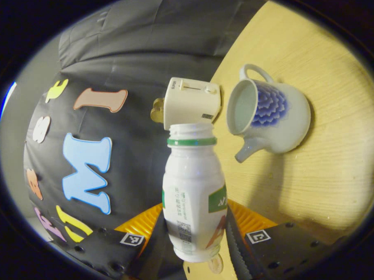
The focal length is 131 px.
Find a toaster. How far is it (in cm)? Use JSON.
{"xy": [191, 102], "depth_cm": 31.7}
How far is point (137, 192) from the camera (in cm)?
46.0
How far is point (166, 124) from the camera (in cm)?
40.1
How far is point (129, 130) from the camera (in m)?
0.513
